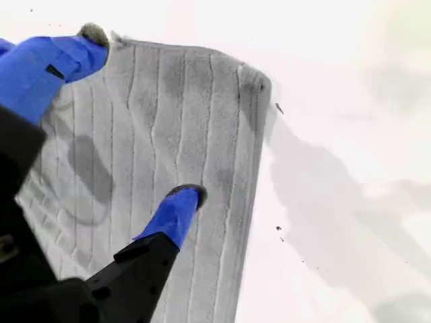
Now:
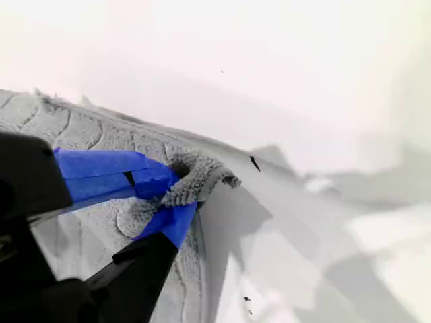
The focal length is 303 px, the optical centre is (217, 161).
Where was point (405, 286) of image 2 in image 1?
out of view
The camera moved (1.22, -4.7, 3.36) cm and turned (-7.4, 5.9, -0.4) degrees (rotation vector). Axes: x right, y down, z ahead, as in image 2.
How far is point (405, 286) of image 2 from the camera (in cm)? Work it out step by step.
In image 1: out of view, so can't triangulate
Depth by eye ≈ 15.5 cm
